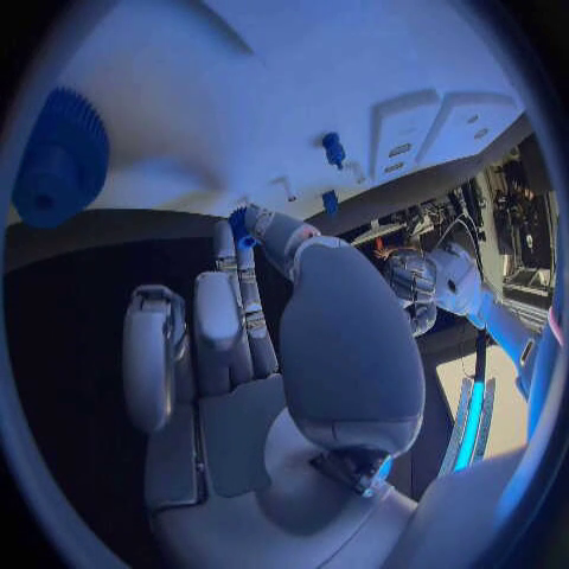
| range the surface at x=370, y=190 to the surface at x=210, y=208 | 23.9 cm |
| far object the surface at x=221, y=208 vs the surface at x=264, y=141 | the surface at x=221, y=208 |
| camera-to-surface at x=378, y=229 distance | 125.3 cm |
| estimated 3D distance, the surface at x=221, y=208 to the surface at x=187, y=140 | 8.5 cm |
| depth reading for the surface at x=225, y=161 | 9.0 cm |
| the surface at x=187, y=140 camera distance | 6.2 cm |
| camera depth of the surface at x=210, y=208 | 13.9 cm |
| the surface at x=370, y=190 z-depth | 22.0 cm |
